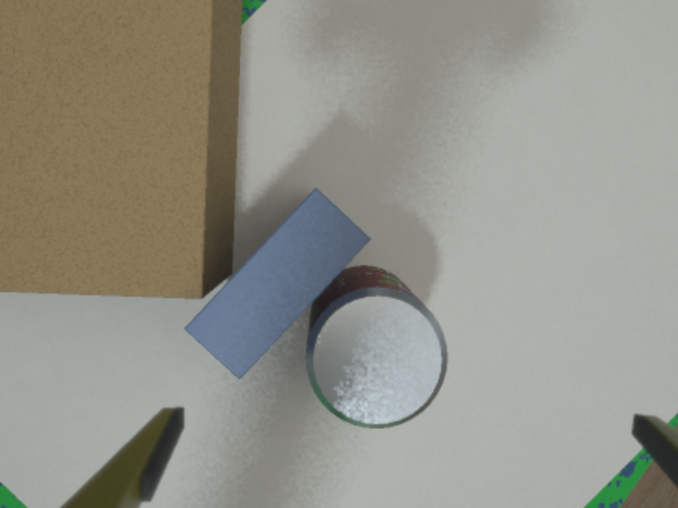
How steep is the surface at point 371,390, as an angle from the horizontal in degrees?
0 deg
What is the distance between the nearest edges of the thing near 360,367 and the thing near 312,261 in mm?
9 millimetres
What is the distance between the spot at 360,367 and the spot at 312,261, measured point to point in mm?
64 millimetres
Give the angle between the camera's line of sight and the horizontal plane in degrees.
85 deg
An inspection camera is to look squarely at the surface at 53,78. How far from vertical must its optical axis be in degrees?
0 deg
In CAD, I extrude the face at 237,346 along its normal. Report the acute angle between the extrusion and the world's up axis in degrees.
0 deg
